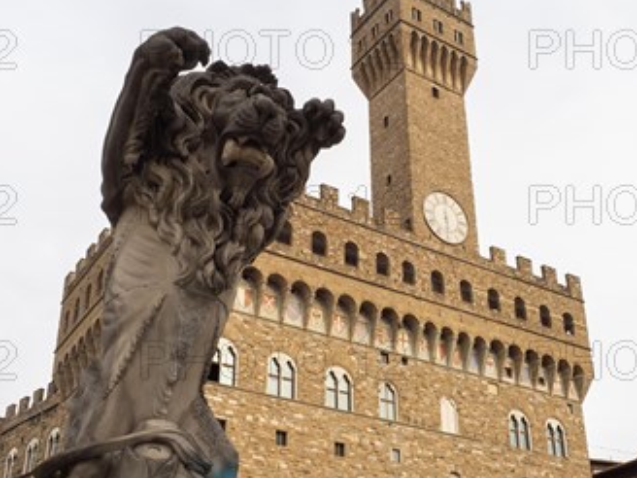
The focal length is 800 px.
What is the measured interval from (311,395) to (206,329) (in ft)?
79.0

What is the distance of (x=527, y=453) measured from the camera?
32.0 meters

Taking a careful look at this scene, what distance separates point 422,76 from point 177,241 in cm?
3511

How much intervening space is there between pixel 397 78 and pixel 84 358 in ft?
62.5

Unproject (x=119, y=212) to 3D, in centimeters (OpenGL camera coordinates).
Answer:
(-109, 14, -445)

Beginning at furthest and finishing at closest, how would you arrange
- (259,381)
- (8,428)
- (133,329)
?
(8,428)
(259,381)
(133,329)

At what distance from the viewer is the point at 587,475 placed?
33507 millimetres

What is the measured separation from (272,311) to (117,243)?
23.8 m

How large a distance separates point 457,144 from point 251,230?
3378 centimetres

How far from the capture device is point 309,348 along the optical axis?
2825 centimetres

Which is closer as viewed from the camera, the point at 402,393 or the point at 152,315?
the point at 152,315

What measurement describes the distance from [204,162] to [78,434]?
1505mm

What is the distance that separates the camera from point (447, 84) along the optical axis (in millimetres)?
38703

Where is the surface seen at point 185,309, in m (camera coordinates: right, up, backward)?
(-0.66, -0.35, -3.97)

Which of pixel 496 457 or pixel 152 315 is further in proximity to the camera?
pixel 496 457

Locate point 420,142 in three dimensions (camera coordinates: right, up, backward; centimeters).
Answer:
(449, 420, -3570)

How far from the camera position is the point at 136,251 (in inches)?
163

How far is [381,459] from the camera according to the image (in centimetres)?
2794

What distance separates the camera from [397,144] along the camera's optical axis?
36.2 meters

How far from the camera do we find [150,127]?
4166 millimetres

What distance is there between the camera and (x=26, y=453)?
31.7 meters

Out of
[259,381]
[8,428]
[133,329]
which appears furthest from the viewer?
[8,428]

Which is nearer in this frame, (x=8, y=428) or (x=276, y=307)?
(x=276, y=307)
